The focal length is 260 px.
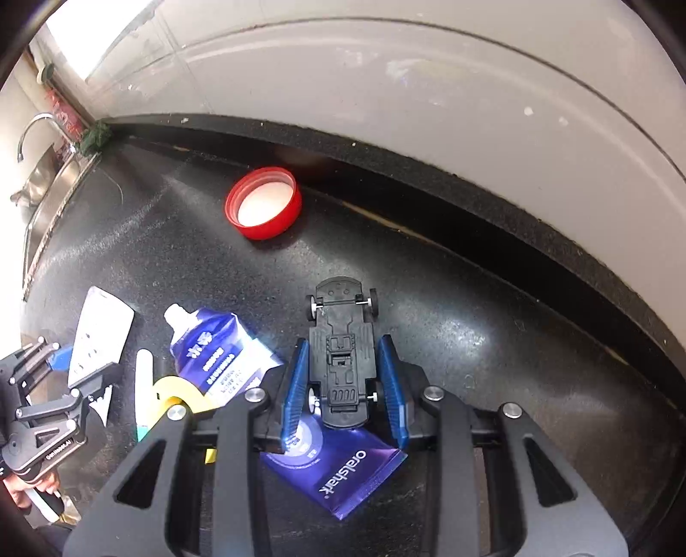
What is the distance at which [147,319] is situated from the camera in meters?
0.158

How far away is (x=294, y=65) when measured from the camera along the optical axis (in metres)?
0.101

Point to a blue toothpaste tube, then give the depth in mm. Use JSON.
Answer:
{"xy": [223, 351], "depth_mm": 129}

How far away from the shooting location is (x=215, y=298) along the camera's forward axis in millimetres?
156

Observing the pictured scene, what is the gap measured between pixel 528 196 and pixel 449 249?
0.058 m

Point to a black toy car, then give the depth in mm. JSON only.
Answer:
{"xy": [343, 364], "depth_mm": 114}

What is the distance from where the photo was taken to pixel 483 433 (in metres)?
0.062

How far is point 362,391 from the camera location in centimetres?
10.7

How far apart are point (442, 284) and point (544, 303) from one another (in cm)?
6.9

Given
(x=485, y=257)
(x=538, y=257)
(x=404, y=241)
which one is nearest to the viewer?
(x=538, y=257)

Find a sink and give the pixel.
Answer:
[55,200]

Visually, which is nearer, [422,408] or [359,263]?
[422,408]

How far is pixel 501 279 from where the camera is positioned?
0.444ft

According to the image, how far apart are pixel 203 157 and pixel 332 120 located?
16.2 centimetres

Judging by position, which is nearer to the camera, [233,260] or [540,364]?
[540,364]

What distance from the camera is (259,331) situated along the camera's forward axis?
0.144 meters

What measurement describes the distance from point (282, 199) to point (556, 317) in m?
0.191

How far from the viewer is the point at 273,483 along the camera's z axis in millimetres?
111

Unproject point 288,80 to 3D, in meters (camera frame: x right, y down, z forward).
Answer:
(-0.031, -0.111, 0.113)

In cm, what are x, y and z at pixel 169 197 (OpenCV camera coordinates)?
(-16.8, -7.9, 20.2)
